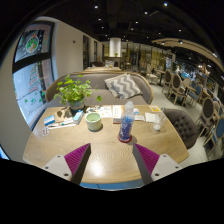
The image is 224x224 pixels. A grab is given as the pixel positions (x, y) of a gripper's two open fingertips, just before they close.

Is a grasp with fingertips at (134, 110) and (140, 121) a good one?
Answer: No

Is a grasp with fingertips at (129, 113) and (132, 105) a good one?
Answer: Yes

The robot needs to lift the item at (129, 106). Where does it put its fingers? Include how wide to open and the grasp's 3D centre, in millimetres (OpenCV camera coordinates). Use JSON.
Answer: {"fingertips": [[121, 109], [136, 108]], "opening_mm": 76, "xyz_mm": [76, -11, 391]}

